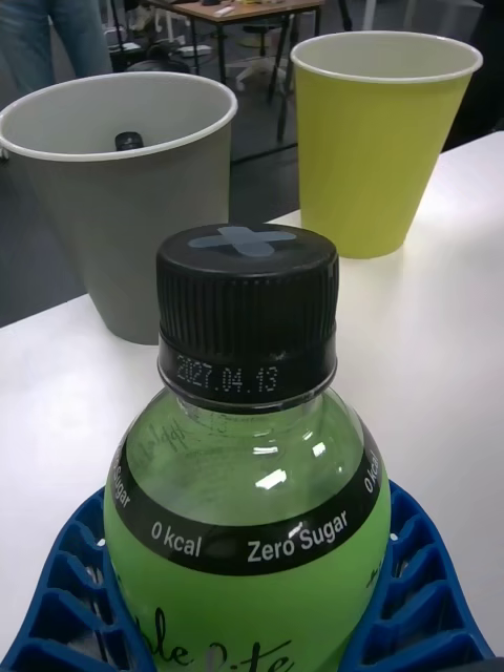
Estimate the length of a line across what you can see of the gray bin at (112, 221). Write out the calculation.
Actual span ≈ 17.0 cm
Edge pixels: (60, 237), (229, 137)
Span in the image = √((229 − 60)² + (237 − 137)²) = 196 px
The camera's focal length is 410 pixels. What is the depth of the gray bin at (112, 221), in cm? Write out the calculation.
Distance = focal length × actual span / span in the image = 410 × 17.0 / 196 = 35.6 cm
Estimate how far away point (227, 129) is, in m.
0.35
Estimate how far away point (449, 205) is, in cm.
66.6
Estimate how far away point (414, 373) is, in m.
0.44
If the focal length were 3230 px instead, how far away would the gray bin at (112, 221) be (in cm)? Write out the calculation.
Distance = focal length × actual span / span in the image = 3230 × 17.0 / 196 = 280.2 cm
